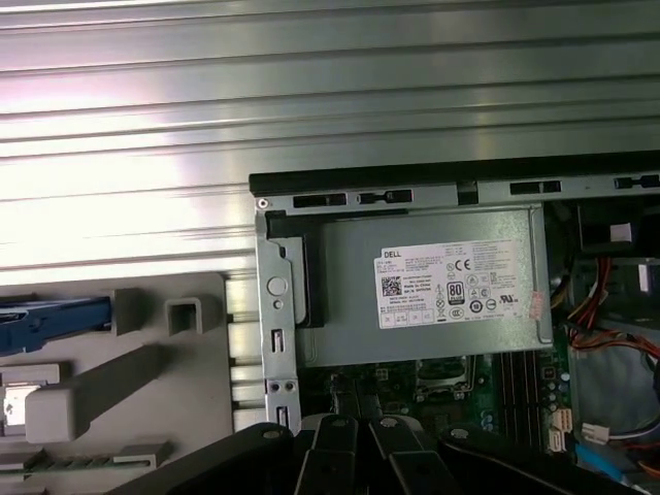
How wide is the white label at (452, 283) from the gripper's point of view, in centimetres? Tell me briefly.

The white label at (452, 283) is approximately 4 centimetres in width.

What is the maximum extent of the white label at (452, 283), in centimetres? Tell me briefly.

The estimate for the length of the white label at (452, 283) is 8 centimetres.

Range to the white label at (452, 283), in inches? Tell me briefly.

The white label at (452, 283) appears at a camera distance of 9 inches.

